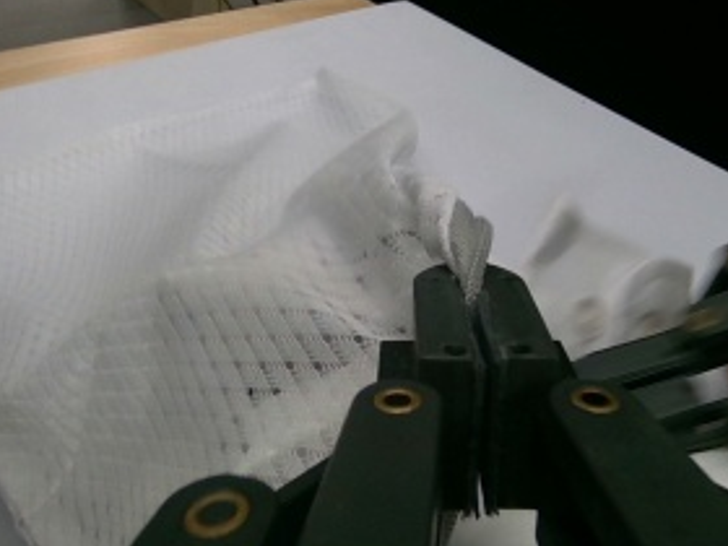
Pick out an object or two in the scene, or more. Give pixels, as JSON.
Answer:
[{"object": "mesh bag", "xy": [113, 289]}]

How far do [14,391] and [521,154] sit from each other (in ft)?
1.03

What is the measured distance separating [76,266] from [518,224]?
0.23m

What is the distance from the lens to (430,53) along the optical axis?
46.8 centimetres

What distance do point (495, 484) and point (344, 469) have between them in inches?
1.07

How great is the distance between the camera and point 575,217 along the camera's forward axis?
1.097 feet

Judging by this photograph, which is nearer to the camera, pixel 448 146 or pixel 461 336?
pixel 461 336

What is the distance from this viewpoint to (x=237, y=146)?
34.4 cm

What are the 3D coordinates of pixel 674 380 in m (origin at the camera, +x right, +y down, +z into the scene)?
(0.076, 0.027, 0.133)

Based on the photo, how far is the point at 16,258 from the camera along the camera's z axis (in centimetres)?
26.9

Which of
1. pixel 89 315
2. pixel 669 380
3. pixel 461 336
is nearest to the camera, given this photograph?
pixel 461 336

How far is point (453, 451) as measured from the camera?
0.249 ft

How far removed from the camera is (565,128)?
1.359ft

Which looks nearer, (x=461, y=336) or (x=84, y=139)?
(x=461, y=336)

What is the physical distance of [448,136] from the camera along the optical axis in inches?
15.09

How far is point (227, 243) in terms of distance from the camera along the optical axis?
11.20 inches

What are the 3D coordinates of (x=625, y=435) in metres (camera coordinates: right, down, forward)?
(0.030, 0.018, 0.062)

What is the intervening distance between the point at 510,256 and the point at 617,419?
250 mm
